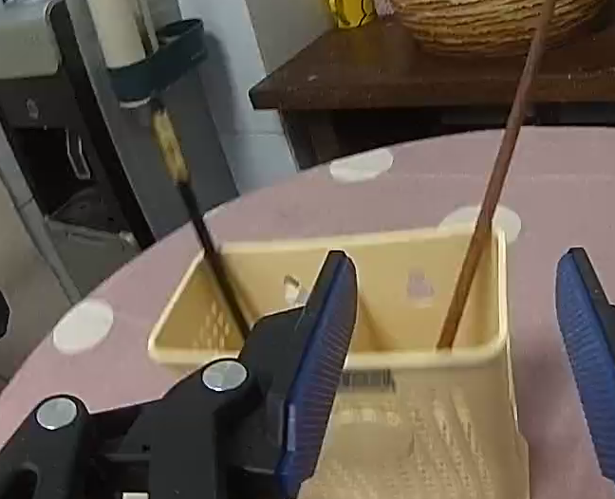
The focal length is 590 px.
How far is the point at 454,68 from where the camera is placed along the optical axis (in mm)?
776

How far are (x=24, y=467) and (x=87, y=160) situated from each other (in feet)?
3.15

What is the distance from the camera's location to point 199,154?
1.11m

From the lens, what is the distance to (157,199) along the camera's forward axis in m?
1.03

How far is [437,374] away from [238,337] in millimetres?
126

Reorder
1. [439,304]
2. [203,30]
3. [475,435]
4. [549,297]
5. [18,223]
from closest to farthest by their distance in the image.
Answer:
[475,435], [439,304], [549,297], [203,30], [18,223]

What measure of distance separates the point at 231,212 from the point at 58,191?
2.090 feet

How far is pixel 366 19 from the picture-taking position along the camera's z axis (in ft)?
3.54

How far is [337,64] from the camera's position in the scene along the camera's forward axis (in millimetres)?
931

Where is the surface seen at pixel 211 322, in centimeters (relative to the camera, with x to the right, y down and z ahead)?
(-4.7, 3.5, 27.7)

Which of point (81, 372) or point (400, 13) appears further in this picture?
point (400, 13)

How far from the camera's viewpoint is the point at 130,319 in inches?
20.66

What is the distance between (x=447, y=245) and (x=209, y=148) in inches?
37.16

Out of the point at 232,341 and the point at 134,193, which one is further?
the point at 134,193

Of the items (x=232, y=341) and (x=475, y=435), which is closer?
(x=475, y=435)

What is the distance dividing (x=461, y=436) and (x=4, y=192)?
111.5 centimetres

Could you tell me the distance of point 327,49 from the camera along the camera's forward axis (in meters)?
1.01

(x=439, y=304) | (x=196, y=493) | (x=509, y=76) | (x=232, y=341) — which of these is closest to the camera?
(x=196, y=493)

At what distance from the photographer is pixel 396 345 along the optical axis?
28.3 cm

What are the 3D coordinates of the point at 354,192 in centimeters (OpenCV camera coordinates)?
(4.8, -5.8, 58.8)

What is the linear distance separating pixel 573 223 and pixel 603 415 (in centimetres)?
40.2

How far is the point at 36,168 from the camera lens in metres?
1.06

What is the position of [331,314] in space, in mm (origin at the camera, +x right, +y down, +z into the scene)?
(4, 12, 105)
